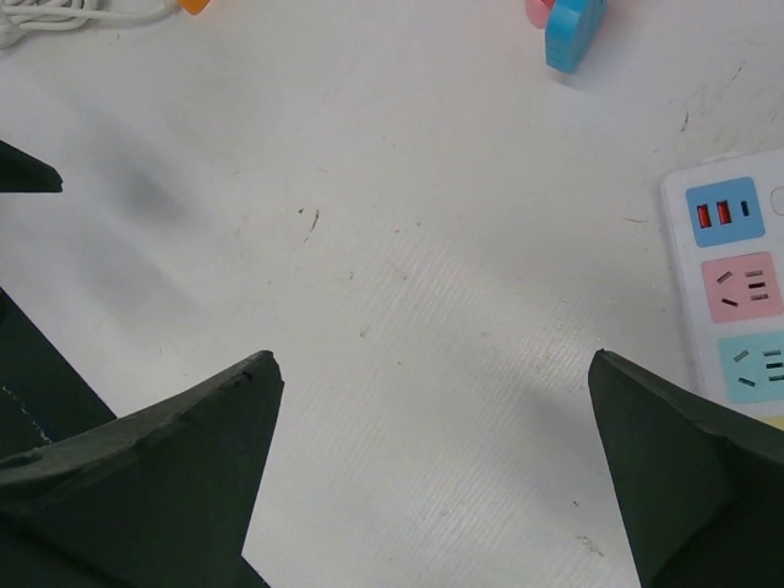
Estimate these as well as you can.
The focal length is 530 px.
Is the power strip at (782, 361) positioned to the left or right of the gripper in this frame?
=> Right
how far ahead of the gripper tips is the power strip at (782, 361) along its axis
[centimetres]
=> 6.3cm
